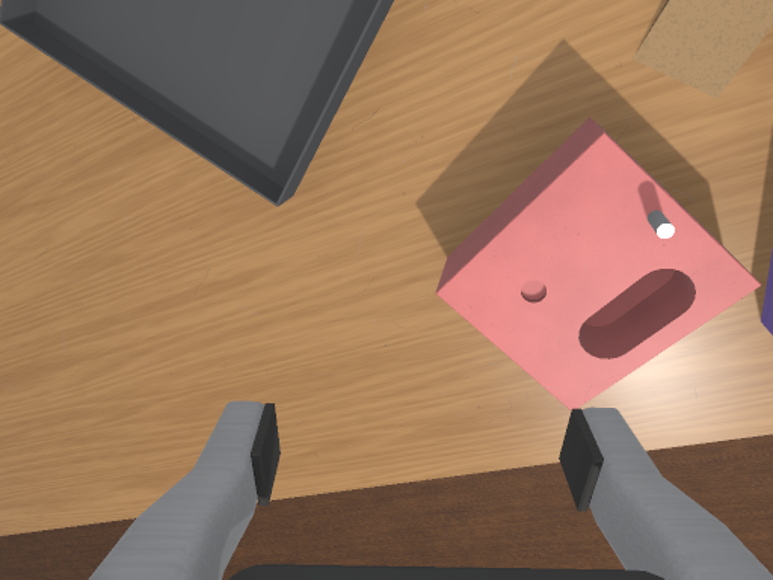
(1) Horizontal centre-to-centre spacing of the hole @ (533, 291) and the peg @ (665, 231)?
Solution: 65 mm
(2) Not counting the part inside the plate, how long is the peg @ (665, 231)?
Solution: 19 mm
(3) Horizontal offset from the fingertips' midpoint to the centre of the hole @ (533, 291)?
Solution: 45 mm
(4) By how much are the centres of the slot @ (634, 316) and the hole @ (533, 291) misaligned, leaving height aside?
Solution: 51 mm
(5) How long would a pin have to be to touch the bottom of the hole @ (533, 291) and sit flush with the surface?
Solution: 4 mm
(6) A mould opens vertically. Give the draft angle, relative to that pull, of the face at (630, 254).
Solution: 90°
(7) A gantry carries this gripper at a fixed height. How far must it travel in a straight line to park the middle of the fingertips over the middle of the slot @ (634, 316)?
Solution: 92 mm
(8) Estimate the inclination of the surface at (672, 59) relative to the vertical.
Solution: 81°
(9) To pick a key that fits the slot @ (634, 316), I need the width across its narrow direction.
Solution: 28 mm
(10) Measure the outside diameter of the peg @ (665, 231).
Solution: 7 mm
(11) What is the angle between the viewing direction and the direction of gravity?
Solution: 29°
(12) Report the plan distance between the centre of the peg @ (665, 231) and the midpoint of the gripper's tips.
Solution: 84 mm
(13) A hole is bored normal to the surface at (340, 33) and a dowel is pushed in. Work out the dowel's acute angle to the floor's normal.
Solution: 0°
